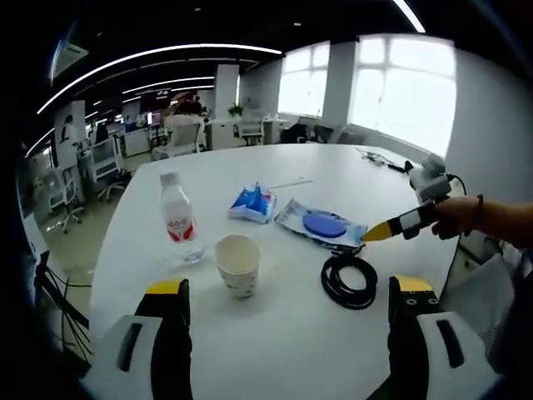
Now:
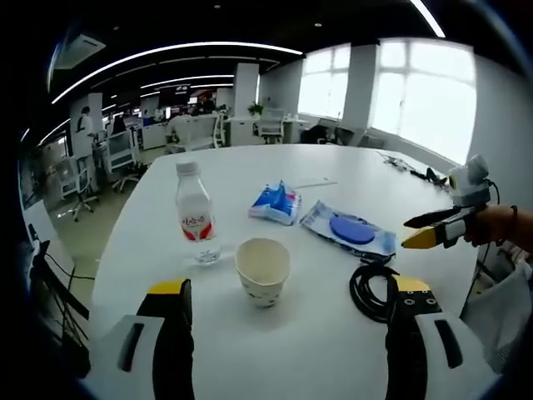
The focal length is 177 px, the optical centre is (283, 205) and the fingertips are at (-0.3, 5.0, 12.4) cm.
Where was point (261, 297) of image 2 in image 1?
[237, 287]
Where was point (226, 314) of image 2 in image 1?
[210, 306]
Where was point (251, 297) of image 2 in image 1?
[230, 289]
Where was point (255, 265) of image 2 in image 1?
[230, 259]
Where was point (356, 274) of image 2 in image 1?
[326, 265]
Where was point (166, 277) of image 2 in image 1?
[158, 276]
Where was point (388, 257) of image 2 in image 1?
[358, 249]
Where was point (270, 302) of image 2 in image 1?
[247, 292]
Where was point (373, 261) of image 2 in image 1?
[343, 252]
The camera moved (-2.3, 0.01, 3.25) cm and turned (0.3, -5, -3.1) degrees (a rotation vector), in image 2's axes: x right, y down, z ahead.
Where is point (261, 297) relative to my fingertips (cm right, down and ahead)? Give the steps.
Match in image 1: (237, 287)
Lens distortion: small
With the camera's turn undone = (237, 287) rotated by (-0.3, 5, 3.1) degrees = (249, 284)
Shift in y = 284 - 297 = -13 px
Pixels from centre = 284 - 205 = 79 px
Depth = (focal length * move down - pixels from centre * move ahead) / shift = (177 * 0.01 - 79 * 3.25) / (-13) = (1.77 - 256.75) / (-13) = -254.98 / (-13) = 19.6 cm
Right of the camera ~ -2.8 cm
Down from the camera ~ 11.2 cm
From the fingertips = (right, down, depth) - fingertips = (-2.8, 11.2, 19.6) - (-0.3, 5.0, 12.4) = (-2.5, 6.2, 7.2) cm
Between the fingers? no
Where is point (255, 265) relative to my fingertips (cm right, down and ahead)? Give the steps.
Match in image 1: (230, 259)
Lens distortion: too large to triangulate
Depth by eye ~ 21.9 cm
Right of the camera ~ -3.6 cm
Down from the camera ~ 7.8 cm
From the fingertips = (right, down, depth) - fingertips = (-3.6, 7.8, 21.9) - (-0.3, 5.0, 12.4) = (-3.3, 2.8, 9.5) cm
Between the fingers? no
